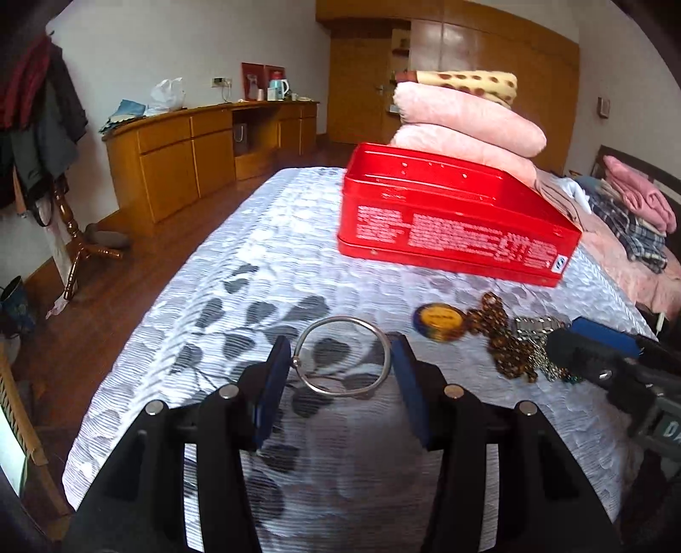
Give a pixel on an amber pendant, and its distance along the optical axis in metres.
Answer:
[441,328], 0.156 metres

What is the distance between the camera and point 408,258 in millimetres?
219

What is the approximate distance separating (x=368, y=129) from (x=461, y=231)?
4026 mm

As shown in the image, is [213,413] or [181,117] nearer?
[213,413]

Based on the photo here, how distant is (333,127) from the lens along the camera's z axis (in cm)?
369.6

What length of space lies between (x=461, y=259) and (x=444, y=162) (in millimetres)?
232

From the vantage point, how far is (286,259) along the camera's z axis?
0.217 meters

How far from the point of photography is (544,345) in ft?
0.457

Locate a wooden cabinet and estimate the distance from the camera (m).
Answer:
(187,153), 1.225 m

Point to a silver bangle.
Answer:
(343, 326)

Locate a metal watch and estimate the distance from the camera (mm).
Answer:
[534, 326], 154 mm

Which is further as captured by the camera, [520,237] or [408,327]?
[520,237]

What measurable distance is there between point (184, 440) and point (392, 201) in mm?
192

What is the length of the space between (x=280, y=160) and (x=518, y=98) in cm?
299.4

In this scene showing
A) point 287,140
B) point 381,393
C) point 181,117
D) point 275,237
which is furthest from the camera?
point 287,140

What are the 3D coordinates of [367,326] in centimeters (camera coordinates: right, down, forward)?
(1.5, 2.8, 15.8)

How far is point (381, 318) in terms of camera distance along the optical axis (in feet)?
0.559

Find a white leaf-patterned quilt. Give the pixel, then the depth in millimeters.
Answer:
(238, 298), 176 millimeters

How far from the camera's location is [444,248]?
20.8cm

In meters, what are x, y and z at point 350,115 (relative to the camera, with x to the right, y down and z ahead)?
(0.130, -2.531, 3.492)

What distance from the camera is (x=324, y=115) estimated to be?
351.3 cm

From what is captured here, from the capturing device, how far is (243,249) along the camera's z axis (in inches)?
8.91

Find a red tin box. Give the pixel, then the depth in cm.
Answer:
[451,213], 18.8 cm
